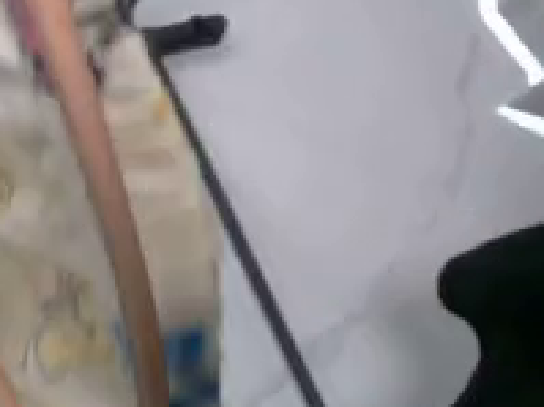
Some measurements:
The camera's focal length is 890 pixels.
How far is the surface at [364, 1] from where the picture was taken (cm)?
150.9 cm
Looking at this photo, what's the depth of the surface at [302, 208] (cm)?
132.2 cm
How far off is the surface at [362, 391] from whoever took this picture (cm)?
126.2 cm
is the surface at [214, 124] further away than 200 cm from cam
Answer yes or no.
No
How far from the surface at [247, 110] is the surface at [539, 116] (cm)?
53.7 cm
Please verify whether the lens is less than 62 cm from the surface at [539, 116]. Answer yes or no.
No
